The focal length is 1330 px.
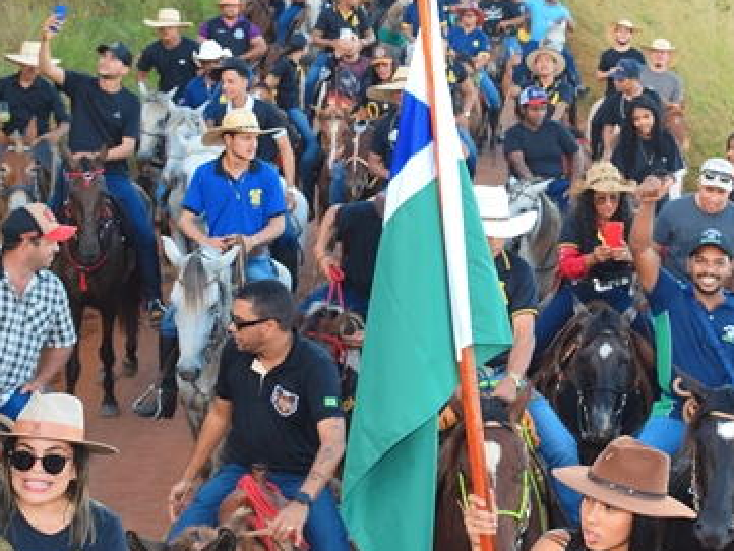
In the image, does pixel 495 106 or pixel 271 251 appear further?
pixel 495 106

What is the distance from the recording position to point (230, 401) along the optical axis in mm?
6499

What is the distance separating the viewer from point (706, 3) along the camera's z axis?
88.0ft

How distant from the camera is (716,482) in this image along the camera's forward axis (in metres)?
5.85

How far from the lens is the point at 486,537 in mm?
4849

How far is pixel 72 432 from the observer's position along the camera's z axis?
488 centimetres

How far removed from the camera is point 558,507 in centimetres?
713

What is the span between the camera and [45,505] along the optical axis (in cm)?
487

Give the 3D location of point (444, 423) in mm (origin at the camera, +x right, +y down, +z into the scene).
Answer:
(418, 800, 7201)

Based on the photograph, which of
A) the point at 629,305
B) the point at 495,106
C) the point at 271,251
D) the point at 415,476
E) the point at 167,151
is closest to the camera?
the point at 415,476

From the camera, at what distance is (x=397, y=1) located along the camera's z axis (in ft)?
78.6

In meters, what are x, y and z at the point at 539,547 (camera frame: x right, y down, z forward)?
(0.61, 0.96, 4.70)

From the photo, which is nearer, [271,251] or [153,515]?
[153,515]

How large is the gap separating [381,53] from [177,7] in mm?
10644

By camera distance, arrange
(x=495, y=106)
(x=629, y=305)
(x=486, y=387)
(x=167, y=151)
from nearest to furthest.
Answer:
(x=486, y=387), (x=629, y=305), (x=167, y=151), (x=495, y=106)

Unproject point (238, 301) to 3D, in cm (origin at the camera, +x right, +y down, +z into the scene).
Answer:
(-58, 12, 622)

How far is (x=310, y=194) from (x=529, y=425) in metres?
7.84

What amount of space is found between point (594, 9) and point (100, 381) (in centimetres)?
2077

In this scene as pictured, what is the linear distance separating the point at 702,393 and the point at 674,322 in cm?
121

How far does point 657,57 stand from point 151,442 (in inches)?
300

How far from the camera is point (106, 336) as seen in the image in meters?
11.1

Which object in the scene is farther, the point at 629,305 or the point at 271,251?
the point at 271,251

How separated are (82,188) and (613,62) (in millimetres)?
8511
